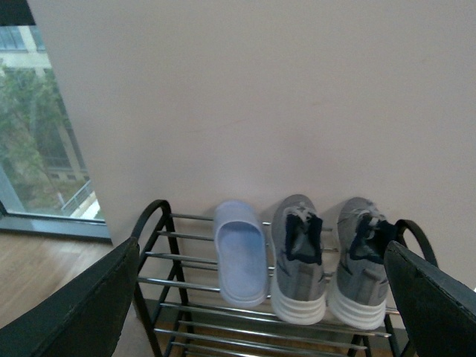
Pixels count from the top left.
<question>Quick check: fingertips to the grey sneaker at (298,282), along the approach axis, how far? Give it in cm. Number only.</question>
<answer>21.6</answer>
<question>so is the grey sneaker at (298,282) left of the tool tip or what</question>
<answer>No.</answer>
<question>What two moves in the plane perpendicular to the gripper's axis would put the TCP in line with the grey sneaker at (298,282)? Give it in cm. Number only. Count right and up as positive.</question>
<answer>[7.7, -26.5]</answer>
